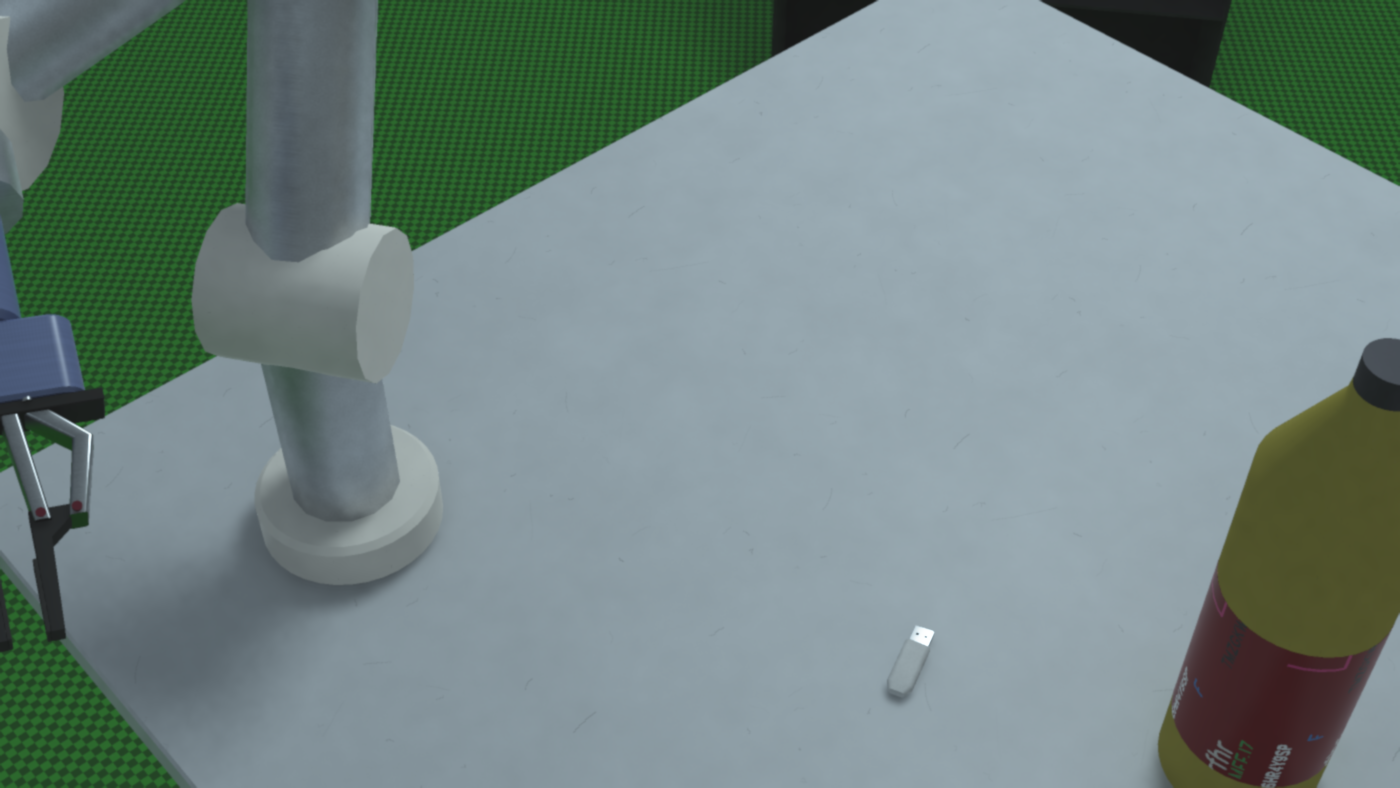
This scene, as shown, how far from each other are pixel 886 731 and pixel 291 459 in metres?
0.383

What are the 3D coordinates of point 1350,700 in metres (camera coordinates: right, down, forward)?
(0.329, 0.155, 0.868)

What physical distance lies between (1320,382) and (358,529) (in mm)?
657

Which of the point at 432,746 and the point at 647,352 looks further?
the point at 647,352

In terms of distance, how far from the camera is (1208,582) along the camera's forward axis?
1.059m

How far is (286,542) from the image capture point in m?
1.036

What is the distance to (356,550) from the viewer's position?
1032 mm

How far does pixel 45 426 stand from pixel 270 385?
0.221m

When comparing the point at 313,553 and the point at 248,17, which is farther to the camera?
the point at 313,553

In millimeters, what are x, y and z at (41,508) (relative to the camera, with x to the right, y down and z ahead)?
(-285, 49, 743)

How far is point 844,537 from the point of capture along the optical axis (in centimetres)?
108.4

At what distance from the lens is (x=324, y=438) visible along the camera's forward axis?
99.3 centimetres

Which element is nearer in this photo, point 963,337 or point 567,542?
point 567,542

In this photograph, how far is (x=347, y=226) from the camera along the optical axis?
92.2 cm

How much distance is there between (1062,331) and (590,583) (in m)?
0.397

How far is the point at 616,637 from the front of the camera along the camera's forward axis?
102.7 centimetres

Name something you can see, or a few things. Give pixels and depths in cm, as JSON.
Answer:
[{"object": "bottle", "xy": [1296, 595], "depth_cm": 80.7}]

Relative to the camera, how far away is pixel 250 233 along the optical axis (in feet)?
3.038
